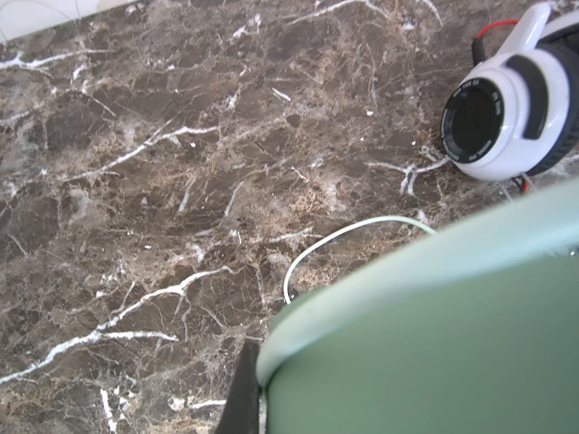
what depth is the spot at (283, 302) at 25.2 cm
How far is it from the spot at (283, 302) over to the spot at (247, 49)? 28.6 cm
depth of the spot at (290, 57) 30.4 cm
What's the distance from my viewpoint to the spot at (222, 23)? 31.2 cm
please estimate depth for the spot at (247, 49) 30.5 cm
